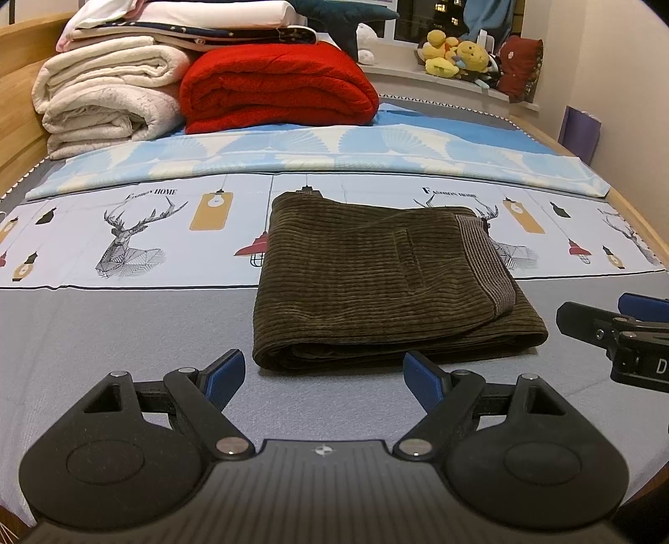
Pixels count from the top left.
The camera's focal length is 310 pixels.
Compute the depth difference, the light blue patterned sheet near (334, 159) minus the point at (329, 295).
338 mm.
Which lies at a shorter distance from the camera: the point at (319, 15) or the point at (264, 282)?
The point at (264, 282).
In this picture, how far from the camera is the red blanket near (280, 83)?
701 mm.
Report the depth value at the point at (331, 534).
38 mm.
